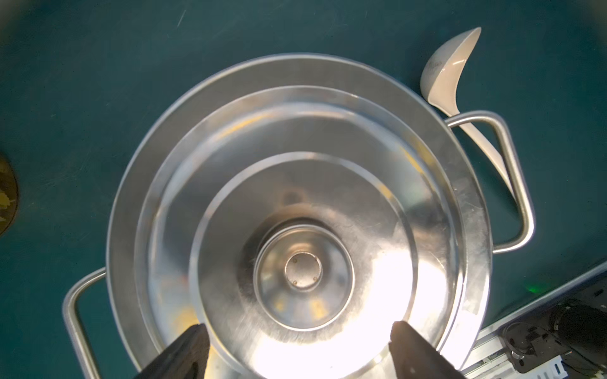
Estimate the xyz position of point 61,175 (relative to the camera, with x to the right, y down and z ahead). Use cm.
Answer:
(-34.1, -2.6, 30.1)

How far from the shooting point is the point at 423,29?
0.999ft

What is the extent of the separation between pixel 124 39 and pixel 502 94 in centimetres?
54.8

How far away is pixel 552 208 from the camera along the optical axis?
1.058ft

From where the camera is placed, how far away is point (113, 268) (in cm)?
13.9

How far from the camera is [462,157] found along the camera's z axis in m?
0.141

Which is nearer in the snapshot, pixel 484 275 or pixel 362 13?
pixel 484 275

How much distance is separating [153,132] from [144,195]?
4.1 cm

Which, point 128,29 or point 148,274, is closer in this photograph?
point 148,274

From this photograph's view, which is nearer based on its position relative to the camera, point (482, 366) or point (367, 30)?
point (367, 30)

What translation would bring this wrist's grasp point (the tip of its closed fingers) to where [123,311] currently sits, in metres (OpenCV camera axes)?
(-0.119, 0.023, 0.046)

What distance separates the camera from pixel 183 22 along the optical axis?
11.65 inches

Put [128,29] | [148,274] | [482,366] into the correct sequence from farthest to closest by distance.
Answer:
[482,366]
[128,29]
[148,274]

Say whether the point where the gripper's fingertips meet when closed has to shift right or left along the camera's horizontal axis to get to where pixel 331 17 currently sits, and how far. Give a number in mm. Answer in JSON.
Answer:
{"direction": "right", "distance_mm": 43}

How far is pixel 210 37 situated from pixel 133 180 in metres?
0.258

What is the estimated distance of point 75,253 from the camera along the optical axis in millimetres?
307

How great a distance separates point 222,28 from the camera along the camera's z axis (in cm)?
29.7

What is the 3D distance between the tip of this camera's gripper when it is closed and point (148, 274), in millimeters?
123

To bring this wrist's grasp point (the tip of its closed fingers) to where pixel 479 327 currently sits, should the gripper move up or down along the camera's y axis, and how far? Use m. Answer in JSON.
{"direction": "down", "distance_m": 0.041}

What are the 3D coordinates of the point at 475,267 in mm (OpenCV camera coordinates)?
(128, 50, 156)

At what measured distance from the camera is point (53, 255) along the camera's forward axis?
0.307 m

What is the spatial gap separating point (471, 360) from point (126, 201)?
493mm

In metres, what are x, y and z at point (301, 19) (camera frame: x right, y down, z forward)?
(0.000, -0.231, 0.298)

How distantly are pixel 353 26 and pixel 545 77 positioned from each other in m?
0.292

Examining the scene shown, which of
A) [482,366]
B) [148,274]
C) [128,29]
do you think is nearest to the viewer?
[148,274]

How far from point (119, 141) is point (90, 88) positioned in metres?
0.079

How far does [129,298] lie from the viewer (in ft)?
0.474
